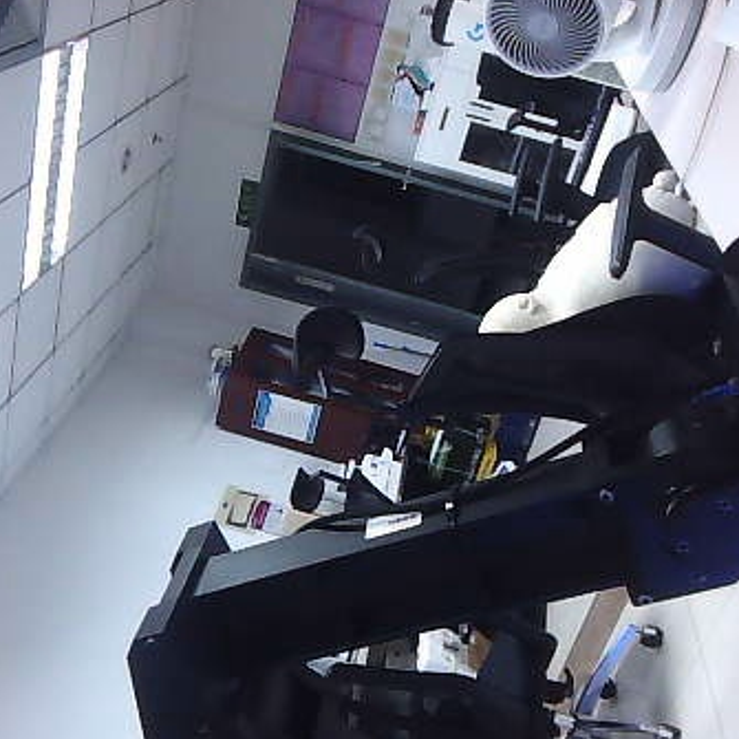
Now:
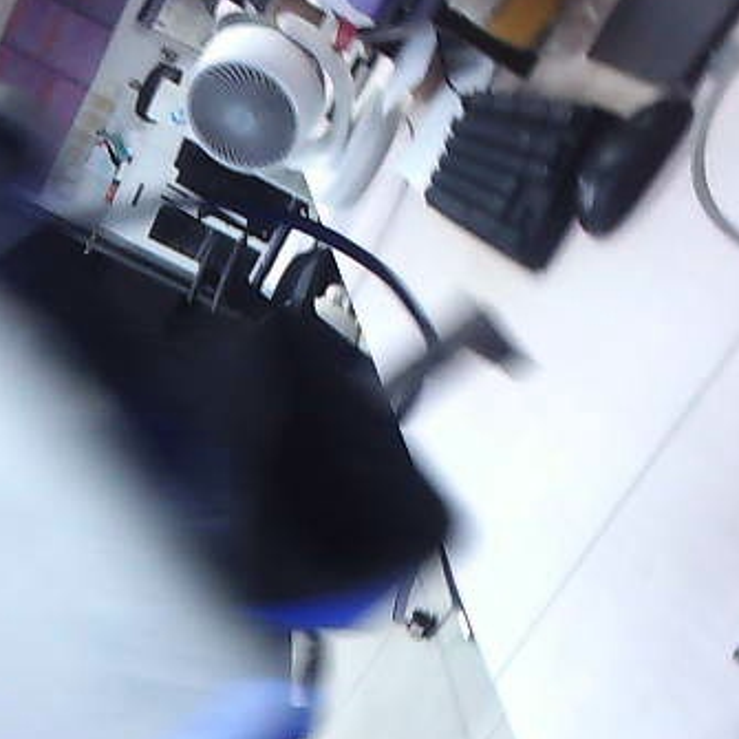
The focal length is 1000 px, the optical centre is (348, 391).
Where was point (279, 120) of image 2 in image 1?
[582, 16]
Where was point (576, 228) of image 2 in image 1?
out of view
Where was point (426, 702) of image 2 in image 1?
out of view
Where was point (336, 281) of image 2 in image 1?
[664, 167]
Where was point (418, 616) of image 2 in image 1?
out of view
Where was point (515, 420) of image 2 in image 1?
out of view
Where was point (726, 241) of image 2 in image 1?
out of view
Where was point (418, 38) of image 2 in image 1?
out of view
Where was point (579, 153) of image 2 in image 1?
out of view
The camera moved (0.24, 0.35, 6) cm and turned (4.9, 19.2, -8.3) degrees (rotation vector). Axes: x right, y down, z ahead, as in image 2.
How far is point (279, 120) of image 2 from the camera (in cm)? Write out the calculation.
Match in image 1: (582, 16)
Lens distortion: small
With the camera's turn undone = (582, 16) rotated by (-4.9, -19.2, 8.3) degrees = (284, 132)
Parallax in y = 132 - 120 = 12 px
Pixels from centre = 132 - 391 = -259 px
Depth = (focal length * move down - pixels from centre * move ahead) / parallax = (1000 * 0.35 - (-259) * 6) / 12 = (350 - (-1554)) / 12 = 1904 / 12 = 158.7 cm
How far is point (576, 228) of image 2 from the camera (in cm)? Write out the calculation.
Match in image 1: out of view, so can't triangulate
Estimated depth ≈ 83.1 cm
